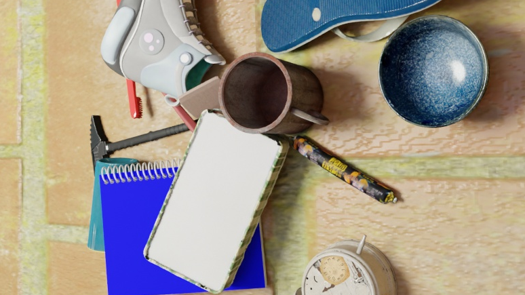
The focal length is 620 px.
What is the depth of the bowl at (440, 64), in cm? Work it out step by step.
Edge pixels: (433, 14), (433, 128)
Actual span ≈ 11.8 cm
Span in the image = 128 - 14 = 114 px
Distance = focal length × actual span / span in the image = 620 × 11.8 / 114 = 64.2 cm
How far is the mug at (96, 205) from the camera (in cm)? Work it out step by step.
Edge pixels: (123, 157), (88, 248)
Actual span ≈ 13.6 cm
Span in the image = √((123 - 88)² + (248 - 157)²) = 97 px
Distance = focal length × actual span / span in the image = 620 × 13.6 / 97 = 86.9 cm
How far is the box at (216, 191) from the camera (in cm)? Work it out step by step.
Edge pixels: (249, 132), (186, 280)
Actual span ≈ 19.8 cm
Span in the image = √((249 - 186)² + (280 - 132)²) = 161 px
Distance = focal length × actual span / span in the image = 620 × 19.8 / 161 = 76.2 cm
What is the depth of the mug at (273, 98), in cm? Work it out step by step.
Edge pixels: (218, 93), (324, 93)
Actual span ≈ 12.1 cm
Span in the image = 324 - 218 = 106 px
Distance = focal length × actual span / span in the image = 620 × 12.1 / 106 = 70.8 cm
